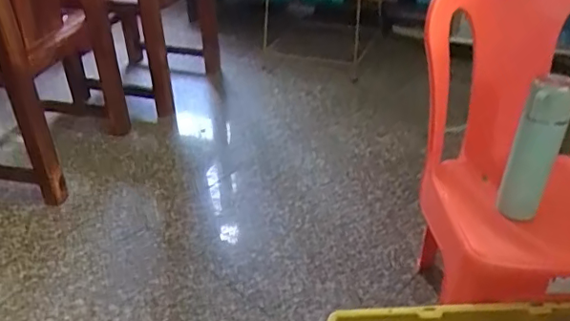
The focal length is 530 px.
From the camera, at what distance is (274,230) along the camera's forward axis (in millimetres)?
1289

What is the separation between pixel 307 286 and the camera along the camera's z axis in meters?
1.15

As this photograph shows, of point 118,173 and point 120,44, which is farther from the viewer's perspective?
point 120,44

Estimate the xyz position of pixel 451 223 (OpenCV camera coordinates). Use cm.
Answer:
(27.4, 10.4, 89.2)

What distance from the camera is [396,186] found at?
141.8 centimetres

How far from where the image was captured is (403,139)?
1577 mm

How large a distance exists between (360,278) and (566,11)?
641 millimetres

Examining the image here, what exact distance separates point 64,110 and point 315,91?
830 millimetres

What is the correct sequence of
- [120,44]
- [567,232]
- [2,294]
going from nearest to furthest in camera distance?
[567,232], [2,294], [120,44]

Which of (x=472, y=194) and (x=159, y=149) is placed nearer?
(x=472, y=194)

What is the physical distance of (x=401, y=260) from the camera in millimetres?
1201

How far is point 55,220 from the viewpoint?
1332 millimetres

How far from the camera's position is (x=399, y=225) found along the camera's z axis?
4.252 feet

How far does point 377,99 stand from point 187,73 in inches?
33.02

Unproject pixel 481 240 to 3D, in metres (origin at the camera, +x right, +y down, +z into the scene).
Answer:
(0.318, 0.129, 0.874)

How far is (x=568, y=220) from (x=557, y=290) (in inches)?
5.89

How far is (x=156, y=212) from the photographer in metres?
1.37

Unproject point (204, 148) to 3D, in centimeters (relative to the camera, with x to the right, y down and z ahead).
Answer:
(-23.3, -3.4, 154.1)

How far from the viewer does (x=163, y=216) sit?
1342mm

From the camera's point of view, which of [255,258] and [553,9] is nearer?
[553,9]

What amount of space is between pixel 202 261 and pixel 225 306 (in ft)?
0.51

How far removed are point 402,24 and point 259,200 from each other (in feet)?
3.60

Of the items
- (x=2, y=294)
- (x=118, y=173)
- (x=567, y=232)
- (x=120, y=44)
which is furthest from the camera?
(x=120, y=44)
